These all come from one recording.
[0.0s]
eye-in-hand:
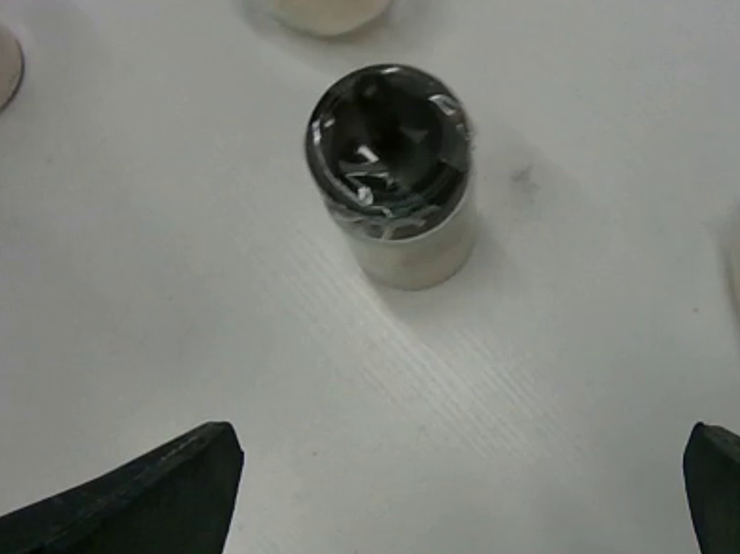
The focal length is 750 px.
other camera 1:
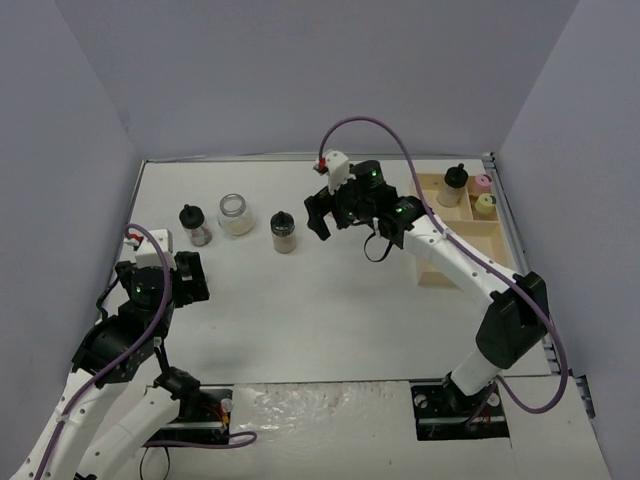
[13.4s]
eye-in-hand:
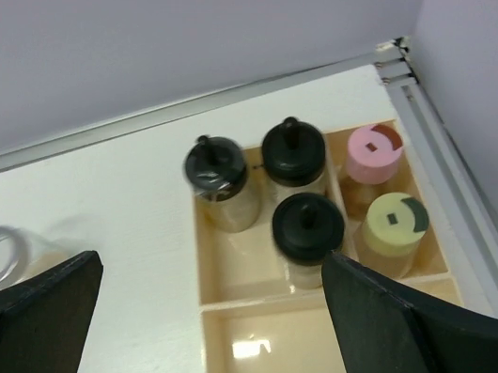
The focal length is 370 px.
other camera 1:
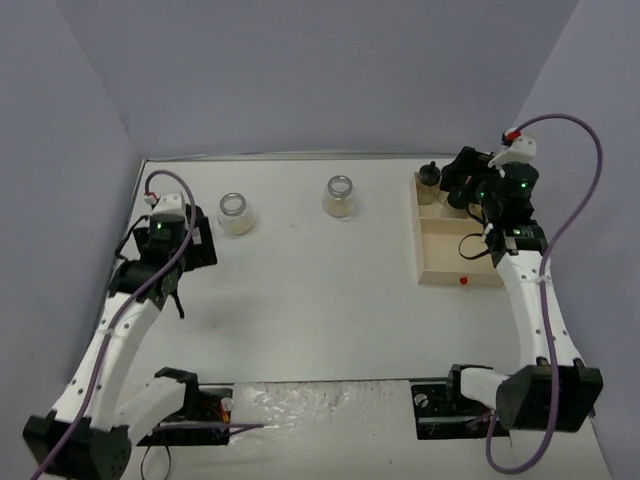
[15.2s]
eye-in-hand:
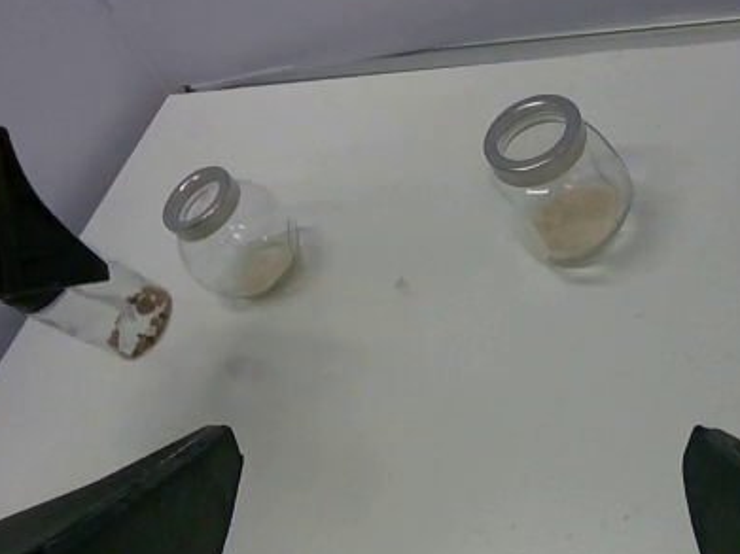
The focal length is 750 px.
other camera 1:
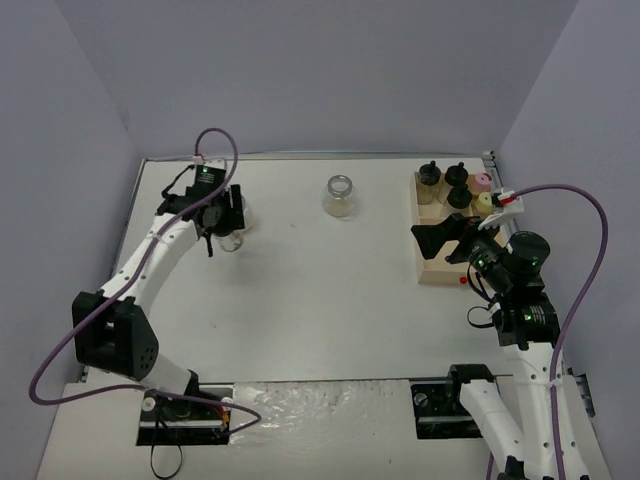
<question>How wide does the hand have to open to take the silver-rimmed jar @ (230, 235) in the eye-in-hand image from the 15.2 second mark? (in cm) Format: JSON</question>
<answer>{"estimate_cm": 11.7}</answer>
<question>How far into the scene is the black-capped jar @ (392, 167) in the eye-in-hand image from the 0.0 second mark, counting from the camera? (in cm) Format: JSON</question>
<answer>{"estimate_cm": 26.9}</answer>
